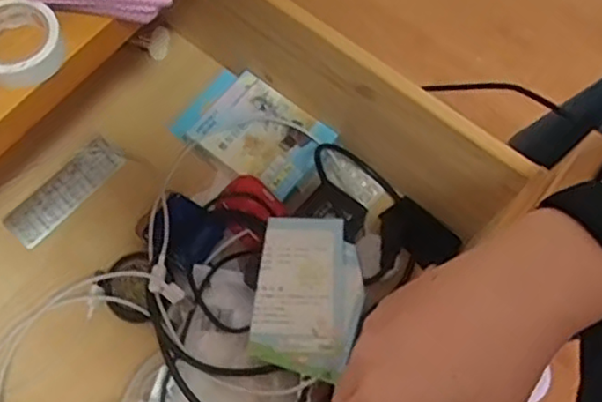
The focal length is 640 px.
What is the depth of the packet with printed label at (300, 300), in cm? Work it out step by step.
Endpoints: (306, 218), (307, 376)
True size ≈ 11.5 cm
Size in the image = √((307 - 306)² + (376 - 218)²) = 158 px
Depth = focal length × true size / size in the image = 640 × 11.5 / 158 = 46.6 cm
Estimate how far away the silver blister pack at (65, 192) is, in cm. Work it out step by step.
Endpoints: (14, 236), (115, 146)
True size ≈ 11.6 cm
Size in the image = √((115 - 14)² + (236 - 146)²) = 135 px
Depth = focal length × true size / size in the image = 640 × 11.6 / 135 = 55.0 cm
